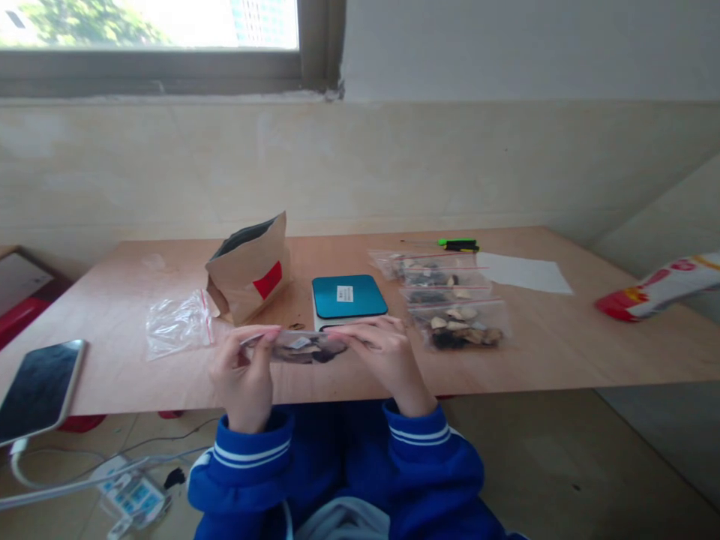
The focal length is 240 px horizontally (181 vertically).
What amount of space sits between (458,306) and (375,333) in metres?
0.243

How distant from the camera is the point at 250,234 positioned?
286mm

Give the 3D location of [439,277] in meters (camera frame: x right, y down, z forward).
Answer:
(0.152, 0.019, 0.509)

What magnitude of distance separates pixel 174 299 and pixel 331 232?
0.428 metres

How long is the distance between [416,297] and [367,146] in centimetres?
40.7

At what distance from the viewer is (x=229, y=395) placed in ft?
0.657

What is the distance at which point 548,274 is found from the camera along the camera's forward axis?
612 mm

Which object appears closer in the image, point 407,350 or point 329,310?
point 407,350

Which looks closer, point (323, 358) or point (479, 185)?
point (323, 358)

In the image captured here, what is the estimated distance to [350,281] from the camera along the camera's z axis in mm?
487

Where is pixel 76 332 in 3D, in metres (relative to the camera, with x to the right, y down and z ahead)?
(-0.492, 0.146, 0.335)

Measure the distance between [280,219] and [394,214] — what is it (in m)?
0.387

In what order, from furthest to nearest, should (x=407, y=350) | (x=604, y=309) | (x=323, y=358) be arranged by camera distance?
(x=604, y=309), (x=323, y=358), (x=407, y=350)

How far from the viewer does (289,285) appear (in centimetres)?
49.9

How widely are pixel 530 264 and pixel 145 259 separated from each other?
0.915m

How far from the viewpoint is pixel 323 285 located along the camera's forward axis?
472 millimetres

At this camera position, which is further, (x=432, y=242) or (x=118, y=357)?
(x=432, y=242)

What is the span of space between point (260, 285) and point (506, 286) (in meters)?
0.504

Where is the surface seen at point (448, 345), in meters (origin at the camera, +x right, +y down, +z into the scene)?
(0.139, 0.161, 0.417)

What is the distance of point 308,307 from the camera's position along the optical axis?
0.457 m

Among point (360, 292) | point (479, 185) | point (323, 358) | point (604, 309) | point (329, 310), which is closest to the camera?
point (323, 358)

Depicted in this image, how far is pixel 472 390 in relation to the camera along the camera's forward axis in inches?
14.30

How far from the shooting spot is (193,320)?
1.259 feet
